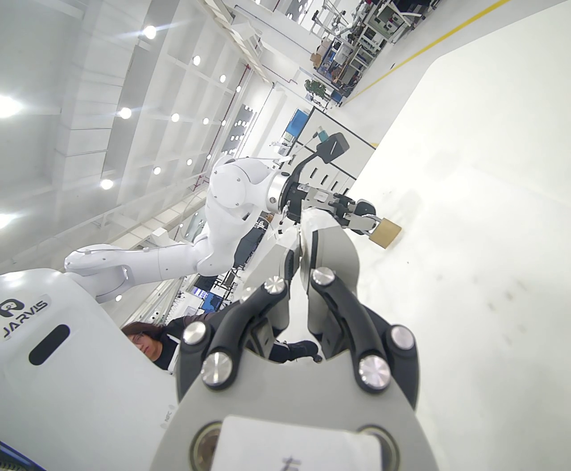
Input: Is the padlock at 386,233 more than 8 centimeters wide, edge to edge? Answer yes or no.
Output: no
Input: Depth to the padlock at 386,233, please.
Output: 35.5 centimeters
